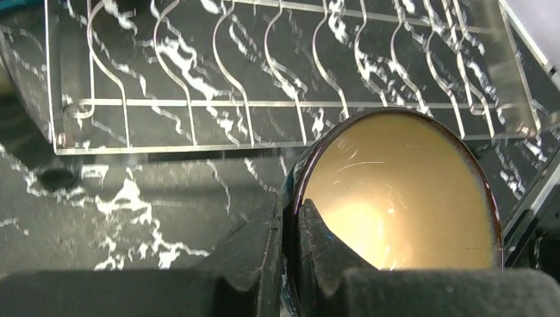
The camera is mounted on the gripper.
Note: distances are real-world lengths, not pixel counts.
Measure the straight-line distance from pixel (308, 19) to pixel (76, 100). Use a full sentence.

As the crow flies, pixel (308, 19) to pixel (76, 100) is 8.3 in.

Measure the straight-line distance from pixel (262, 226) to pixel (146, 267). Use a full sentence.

As the crow flies, pixel (262, 226) to pixel (146, 267) is 6.8 in.

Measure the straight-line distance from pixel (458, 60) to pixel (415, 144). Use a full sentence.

As the crow flies, pixel (458, 60) to pixel (415, 144) is 11.1 in.

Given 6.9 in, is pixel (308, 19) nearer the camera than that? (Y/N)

N

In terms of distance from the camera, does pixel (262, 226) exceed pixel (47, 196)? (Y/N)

N

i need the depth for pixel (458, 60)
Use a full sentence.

In this image, the depth of pixel (458, 60) is roughly 16.2 in.

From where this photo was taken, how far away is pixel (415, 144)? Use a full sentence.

From the viewpoint of this photo, pixel (415, 144) is 7.3 in away.

